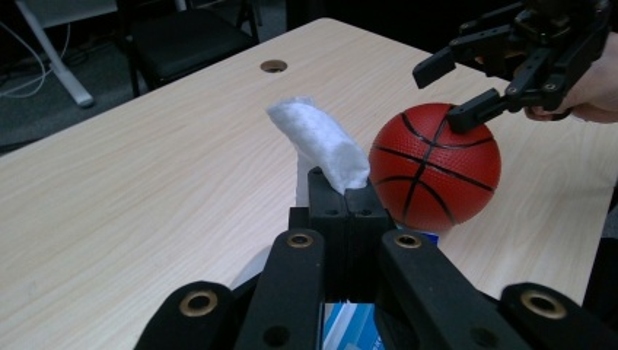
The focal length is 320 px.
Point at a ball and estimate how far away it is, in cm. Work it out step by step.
Pixel: (435, 177)
Endpoints: (407, 110), (462, 220)
Size in the image = sqrt((462 - 407)**2 + (220 - 110)**2) = 123 px
Actual size ~ 11.2 cm
Distance from the camera = focal length * actual size / size in the image = 320 * 11.2 / 123 = 29.1 cm
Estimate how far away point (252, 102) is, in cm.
49.6
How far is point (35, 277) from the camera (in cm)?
29.6
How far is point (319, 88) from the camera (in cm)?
52.8
